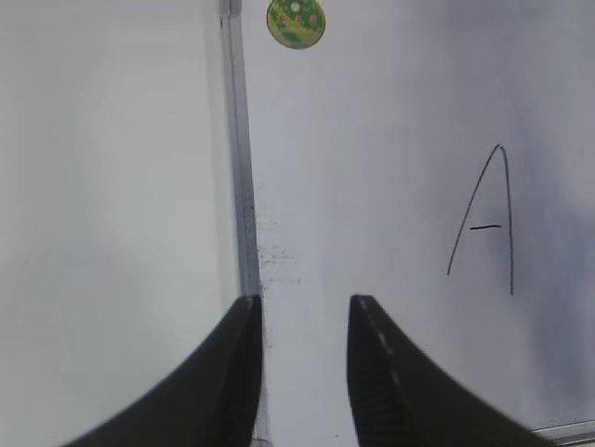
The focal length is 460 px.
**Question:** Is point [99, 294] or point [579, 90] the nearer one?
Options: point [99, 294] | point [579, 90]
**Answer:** point [99, 294]

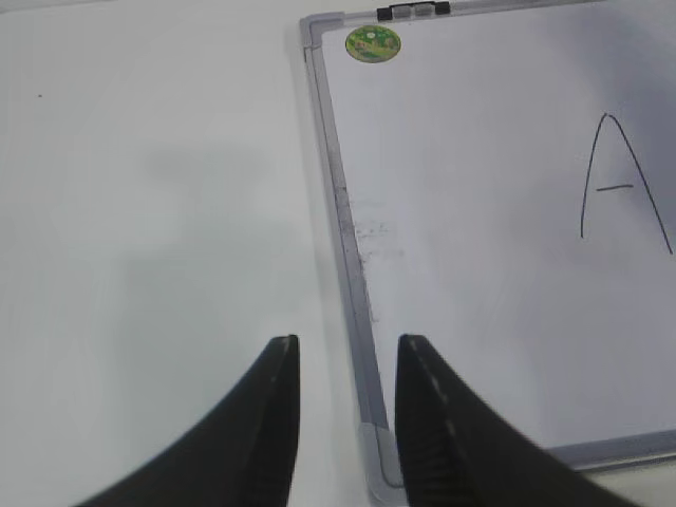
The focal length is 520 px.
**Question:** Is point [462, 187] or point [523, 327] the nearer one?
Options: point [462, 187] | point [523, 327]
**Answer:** point [523, 327]

